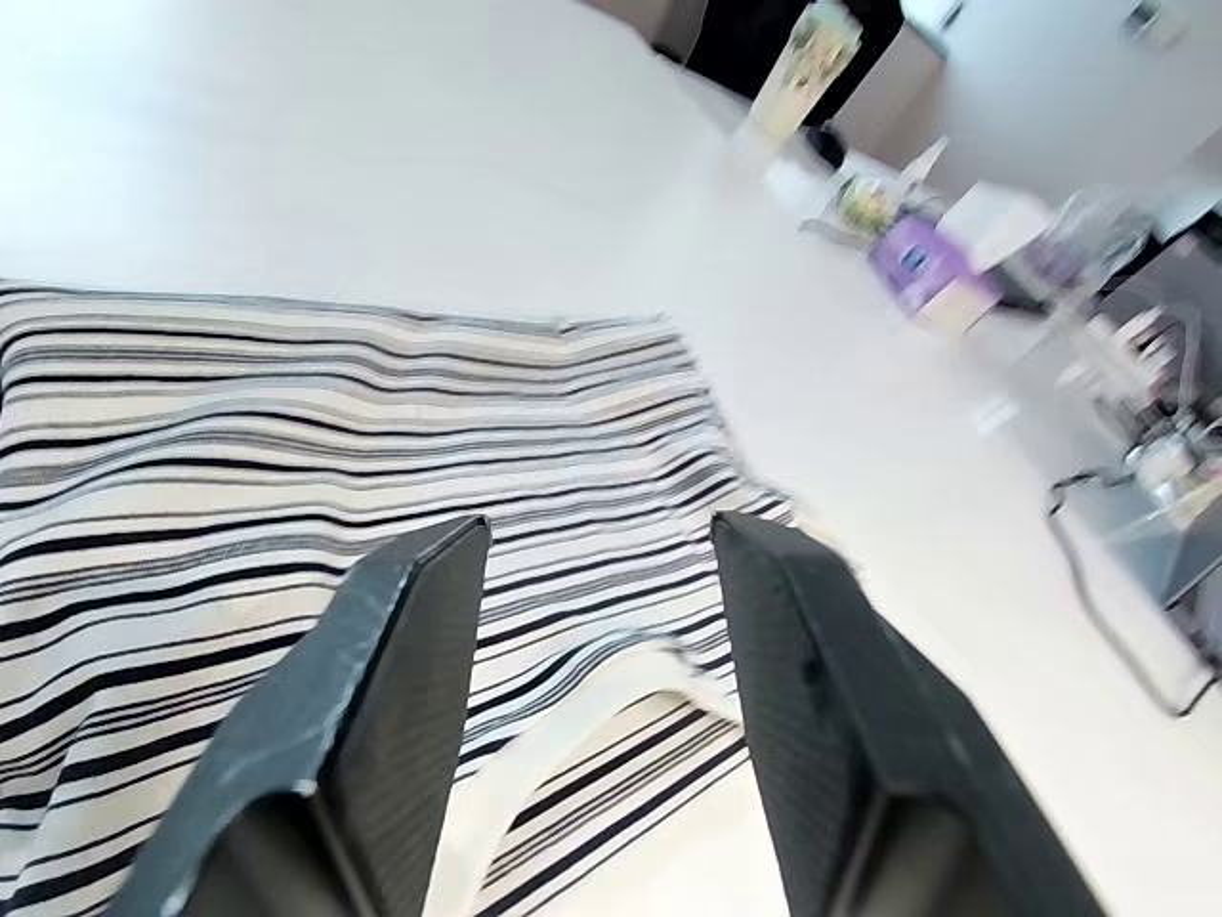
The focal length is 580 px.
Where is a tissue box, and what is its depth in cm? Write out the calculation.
Location: (923, 266)
Opposite edges: (886, 234), (974, 322)
Size in the image = sqrt((974 - 886)^2 + (322 - 234)^2) = 124 px
Real size: about 13.1 cm
Depth = focal length * real size / size in the image = 580 * 13.1 / 124 = 61.3 cm
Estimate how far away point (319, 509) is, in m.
0.195
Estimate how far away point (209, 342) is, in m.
0.212
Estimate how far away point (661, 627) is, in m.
0.231
